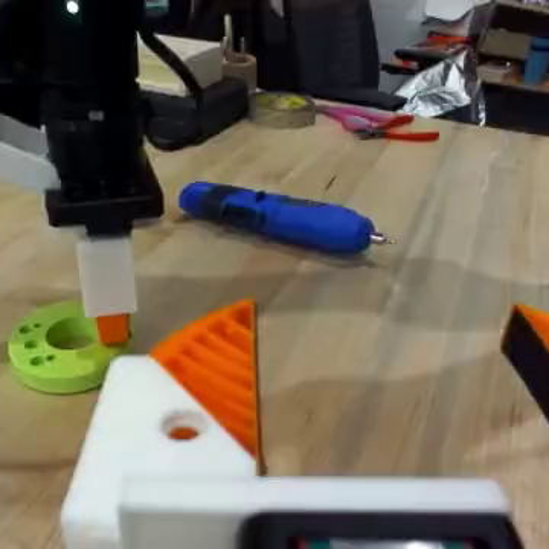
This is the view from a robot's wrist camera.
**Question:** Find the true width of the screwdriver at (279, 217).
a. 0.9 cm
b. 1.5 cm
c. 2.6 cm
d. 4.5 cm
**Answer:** d

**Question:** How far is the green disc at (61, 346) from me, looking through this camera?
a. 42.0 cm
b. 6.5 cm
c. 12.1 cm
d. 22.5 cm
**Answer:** a

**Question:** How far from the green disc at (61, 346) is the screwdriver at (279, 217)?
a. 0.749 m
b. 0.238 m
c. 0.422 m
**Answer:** b

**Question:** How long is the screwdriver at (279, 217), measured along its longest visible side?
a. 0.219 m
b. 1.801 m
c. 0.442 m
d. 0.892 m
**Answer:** a

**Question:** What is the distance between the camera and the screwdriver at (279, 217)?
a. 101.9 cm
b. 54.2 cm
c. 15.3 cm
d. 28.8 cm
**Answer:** b

